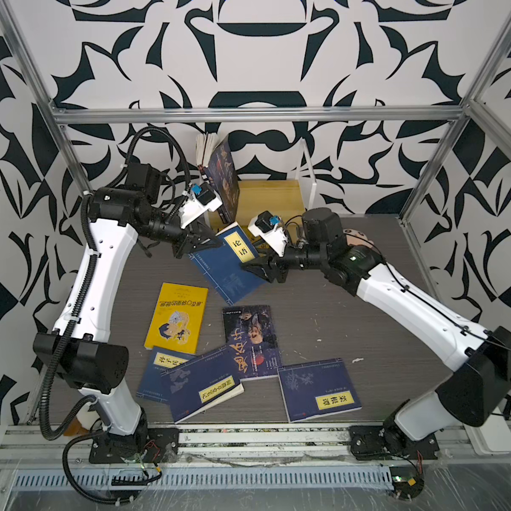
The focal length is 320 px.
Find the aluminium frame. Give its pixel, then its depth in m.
(466, 110), 0.931 m
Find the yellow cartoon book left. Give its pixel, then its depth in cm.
(176, 322), 94.6 cm
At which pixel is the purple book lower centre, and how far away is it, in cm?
(251, 339), 91.3 cm
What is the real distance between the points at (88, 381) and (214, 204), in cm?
35.8
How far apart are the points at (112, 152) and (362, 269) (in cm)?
90.0
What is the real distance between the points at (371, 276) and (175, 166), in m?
0.806
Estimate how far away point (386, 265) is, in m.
0.548
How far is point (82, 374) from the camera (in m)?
0.482
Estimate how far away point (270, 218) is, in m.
0.624
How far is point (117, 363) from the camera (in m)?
0.504
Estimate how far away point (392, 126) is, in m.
1.017
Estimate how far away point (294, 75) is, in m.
0.890
